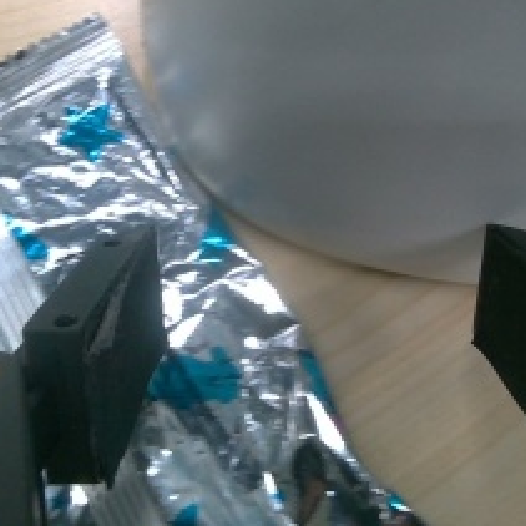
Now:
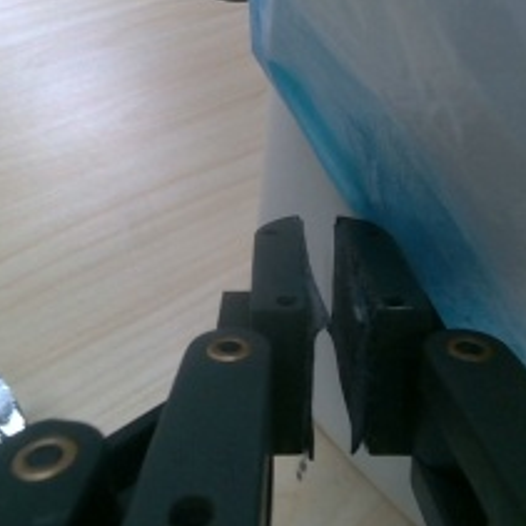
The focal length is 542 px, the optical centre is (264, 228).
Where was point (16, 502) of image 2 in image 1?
on the gripper
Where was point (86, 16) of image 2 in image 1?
out of view
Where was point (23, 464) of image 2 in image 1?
on the gripper
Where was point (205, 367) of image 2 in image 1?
on the gripper
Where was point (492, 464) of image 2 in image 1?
on the gripper
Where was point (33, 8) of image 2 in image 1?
out of view
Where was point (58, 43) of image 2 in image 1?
out of view
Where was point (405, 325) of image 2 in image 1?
on the gripper
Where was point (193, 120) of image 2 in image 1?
out of view
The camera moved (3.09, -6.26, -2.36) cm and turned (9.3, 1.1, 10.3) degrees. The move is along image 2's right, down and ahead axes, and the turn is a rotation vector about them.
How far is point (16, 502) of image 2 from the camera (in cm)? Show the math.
In image 1: it moves with the camera, so can't triangulate
Estimated depth ≈ 5.2 cm
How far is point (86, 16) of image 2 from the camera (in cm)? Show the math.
In image 1: out of view, so can't triangulate
Estimated depth ≈ 32.6 cm
